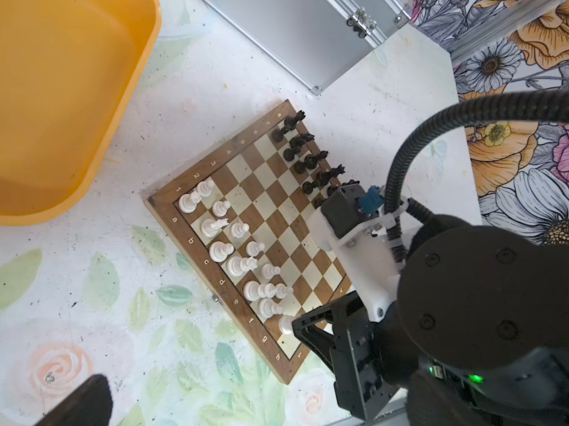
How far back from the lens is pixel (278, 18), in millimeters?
Maybe 392 mm.
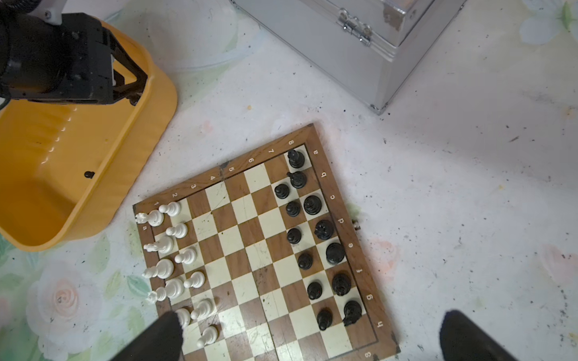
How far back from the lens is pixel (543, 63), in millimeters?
Maybe 266 mm.
